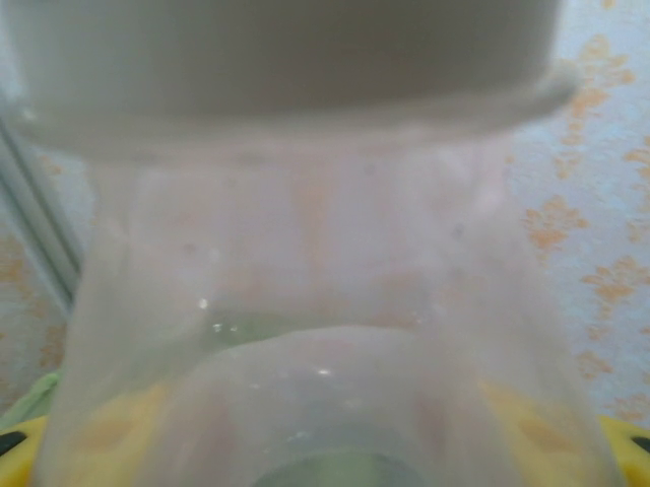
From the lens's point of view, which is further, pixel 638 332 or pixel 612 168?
pixel 638 332

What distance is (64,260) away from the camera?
0.44 m

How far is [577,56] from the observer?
0.28 meters

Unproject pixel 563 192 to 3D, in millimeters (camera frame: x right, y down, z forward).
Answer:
(204, -44, 332)

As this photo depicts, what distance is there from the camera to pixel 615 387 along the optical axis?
444 mm

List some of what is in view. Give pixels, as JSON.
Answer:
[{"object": "white cap", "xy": [295, 61]}]

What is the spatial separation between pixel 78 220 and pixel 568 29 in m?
0.48

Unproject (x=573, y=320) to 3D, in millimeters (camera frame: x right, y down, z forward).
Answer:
(258, 77, 404)

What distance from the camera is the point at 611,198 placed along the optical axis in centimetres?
32.8

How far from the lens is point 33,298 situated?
42.9 centimetres

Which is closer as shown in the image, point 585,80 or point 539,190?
point 585,80

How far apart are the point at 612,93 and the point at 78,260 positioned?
529 millimetres

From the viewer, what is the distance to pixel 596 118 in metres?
0.30

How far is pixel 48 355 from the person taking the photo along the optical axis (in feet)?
1.47

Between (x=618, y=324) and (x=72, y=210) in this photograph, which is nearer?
(x=618, y=324)

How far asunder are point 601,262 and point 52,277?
56.4 cm

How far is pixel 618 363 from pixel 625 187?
0.708 feet

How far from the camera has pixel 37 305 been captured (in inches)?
17.04
